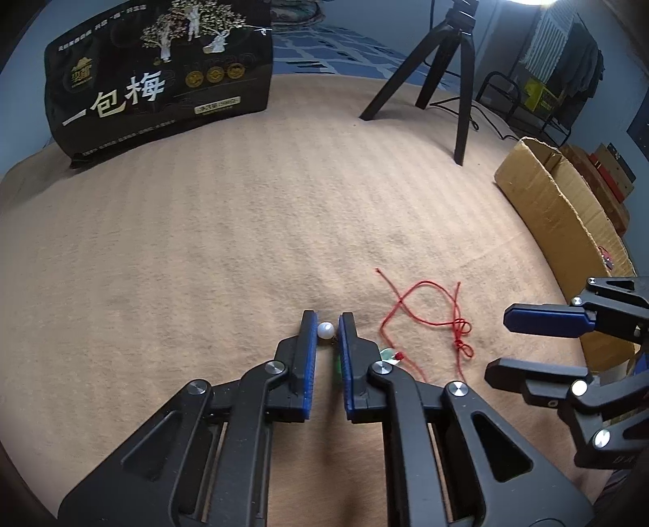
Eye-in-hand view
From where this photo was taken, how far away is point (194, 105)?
18.1 centimetres
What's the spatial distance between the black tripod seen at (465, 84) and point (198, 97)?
26.8 centimetres
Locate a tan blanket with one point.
(243, 223)
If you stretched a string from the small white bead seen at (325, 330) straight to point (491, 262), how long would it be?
14.0 centimetres
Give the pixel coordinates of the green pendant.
(389, 354)
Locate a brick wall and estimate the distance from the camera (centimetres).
not in frame
